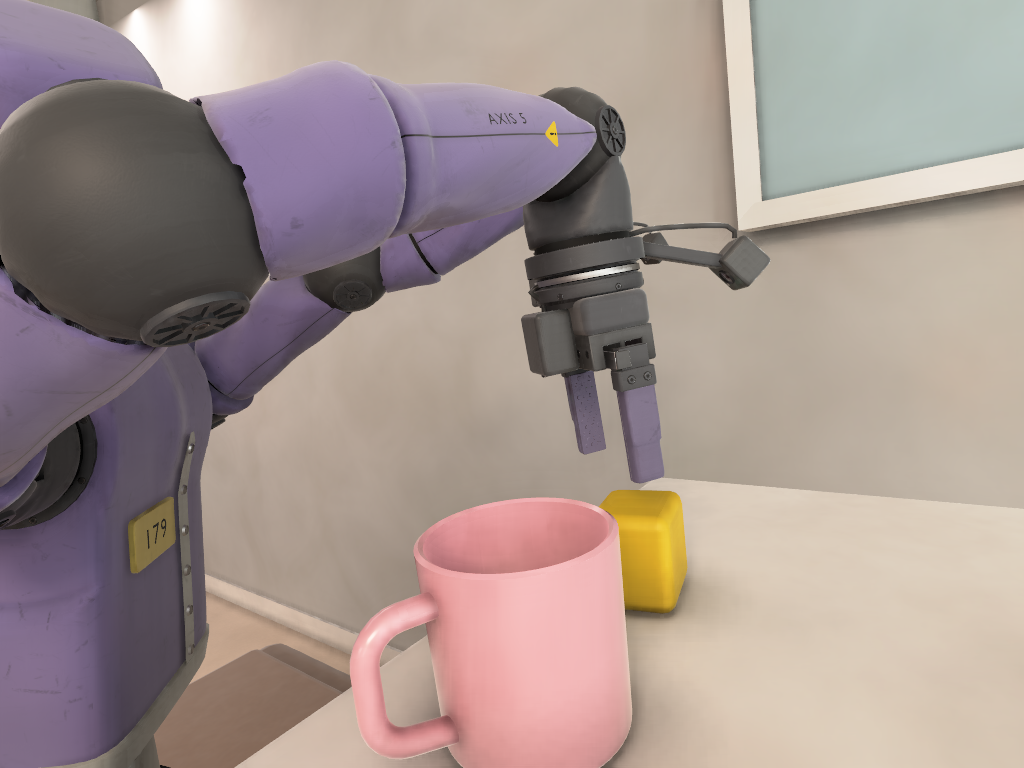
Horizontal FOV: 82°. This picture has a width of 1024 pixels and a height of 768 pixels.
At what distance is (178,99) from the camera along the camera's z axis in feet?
0.60

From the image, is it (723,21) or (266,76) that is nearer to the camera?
(723,21)

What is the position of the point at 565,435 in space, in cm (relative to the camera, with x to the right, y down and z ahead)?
(12.4, 12.0, 135.8)

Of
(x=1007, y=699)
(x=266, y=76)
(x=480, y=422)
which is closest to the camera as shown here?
(x=1007, y=699)

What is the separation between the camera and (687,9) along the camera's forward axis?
1042mm

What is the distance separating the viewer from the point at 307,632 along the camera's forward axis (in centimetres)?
223.7

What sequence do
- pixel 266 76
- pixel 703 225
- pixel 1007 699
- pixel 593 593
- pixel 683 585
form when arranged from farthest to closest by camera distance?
1. pixel 266 76
2. pixel 683 585
3. pixel 703 225
4. pixel 1007 699
5. pixel 593 593

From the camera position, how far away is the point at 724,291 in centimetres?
108.4

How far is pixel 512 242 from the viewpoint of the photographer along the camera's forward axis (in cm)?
136.0

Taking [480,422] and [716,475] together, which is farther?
[480,422]

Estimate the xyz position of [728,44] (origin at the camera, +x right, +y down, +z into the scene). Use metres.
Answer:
(0.352, -0.552, 0.951)

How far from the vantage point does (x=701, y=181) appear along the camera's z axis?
1077mm

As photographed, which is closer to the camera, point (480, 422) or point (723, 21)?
point (723, 21)

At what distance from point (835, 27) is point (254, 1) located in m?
1.71

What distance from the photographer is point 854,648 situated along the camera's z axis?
11.56 inches

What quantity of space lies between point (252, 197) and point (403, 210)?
2.23 inches

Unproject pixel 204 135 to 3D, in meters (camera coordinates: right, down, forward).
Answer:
(-0.094, -0.076, 0.179)

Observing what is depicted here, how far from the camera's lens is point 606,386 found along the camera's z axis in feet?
4.17

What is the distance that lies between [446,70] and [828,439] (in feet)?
3.82

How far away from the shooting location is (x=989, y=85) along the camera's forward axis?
77.2 cm

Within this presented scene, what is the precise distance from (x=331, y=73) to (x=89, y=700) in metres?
0.43

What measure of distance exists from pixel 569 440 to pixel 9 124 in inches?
48.67

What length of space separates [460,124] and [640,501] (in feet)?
0.80
